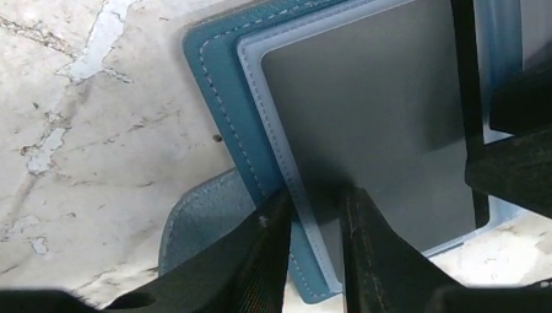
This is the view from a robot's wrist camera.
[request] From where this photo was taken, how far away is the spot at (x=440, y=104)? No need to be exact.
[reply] Roughly 140 mm from the viewpoint.
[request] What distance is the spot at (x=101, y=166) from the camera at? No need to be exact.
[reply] The camera is 141 mm from the spot at (x=101, y=166).
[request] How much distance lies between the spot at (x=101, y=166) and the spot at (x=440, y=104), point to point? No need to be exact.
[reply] ~90 mm
